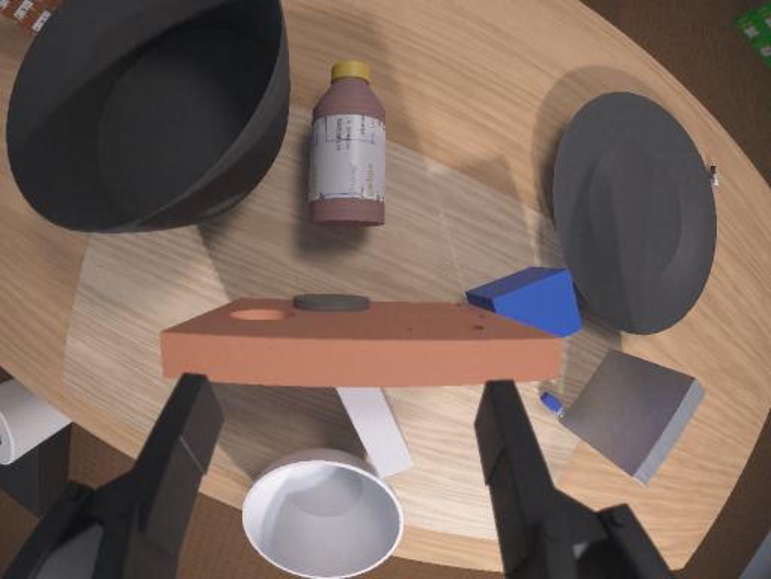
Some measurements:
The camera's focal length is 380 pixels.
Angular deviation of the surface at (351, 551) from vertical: 20 degrees
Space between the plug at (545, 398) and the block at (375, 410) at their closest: 5.3 inches
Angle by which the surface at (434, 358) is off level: 0 degrees
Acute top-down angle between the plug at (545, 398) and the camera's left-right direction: 40 degrees
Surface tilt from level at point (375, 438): 0 degrees
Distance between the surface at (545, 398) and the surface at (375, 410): 7.1 inches
